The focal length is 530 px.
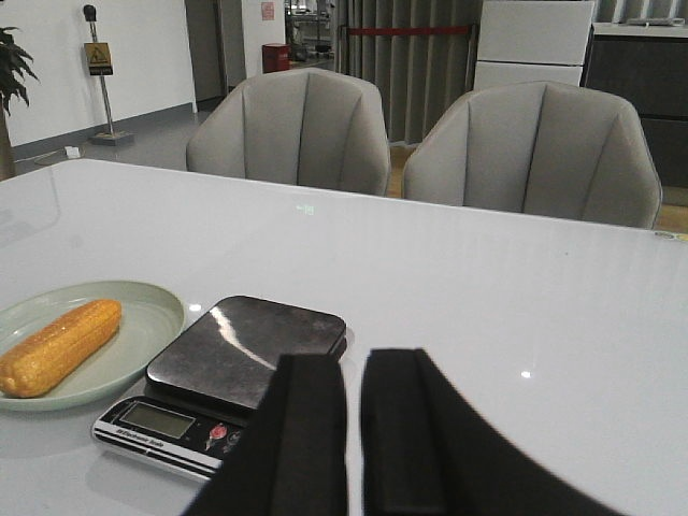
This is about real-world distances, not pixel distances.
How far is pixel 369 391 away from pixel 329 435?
0.018 m

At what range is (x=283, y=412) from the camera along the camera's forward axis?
89 mm

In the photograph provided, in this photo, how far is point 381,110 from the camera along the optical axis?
1175 millimetres

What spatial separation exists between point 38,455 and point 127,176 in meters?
0.721

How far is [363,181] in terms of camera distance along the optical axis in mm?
1140

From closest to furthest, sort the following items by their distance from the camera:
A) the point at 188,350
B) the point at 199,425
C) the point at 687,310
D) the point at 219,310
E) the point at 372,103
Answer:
the point at 199,425, the point at 188,350, the point at 219,310, the point at 687,310, the point at 372,103

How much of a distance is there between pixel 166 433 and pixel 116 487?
47 mm

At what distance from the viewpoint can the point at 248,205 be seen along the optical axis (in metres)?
0.899

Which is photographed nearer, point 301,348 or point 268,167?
point 301,348

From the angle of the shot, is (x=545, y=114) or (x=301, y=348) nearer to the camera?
(x=301, y=348)

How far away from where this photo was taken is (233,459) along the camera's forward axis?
0.076 meters

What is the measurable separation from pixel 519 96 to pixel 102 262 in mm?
862

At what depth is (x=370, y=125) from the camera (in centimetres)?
114.0

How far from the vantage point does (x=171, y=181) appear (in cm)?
102.0

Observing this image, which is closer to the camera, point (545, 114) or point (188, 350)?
point (188, 350)

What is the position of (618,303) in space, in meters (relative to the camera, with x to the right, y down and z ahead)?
(0.319, 0.067, 0.613)

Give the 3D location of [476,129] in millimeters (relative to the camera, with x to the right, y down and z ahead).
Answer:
(285, -243, 1114)

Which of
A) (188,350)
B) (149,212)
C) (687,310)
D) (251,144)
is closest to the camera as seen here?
(188,350)

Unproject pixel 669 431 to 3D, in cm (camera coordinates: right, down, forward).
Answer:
(26.6, 15.1, 43.2)

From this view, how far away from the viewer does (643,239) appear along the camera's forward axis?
77.1 cm

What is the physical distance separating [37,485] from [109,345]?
0.157 meters

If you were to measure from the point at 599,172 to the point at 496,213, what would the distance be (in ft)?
0.956

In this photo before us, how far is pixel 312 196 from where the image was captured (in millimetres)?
944
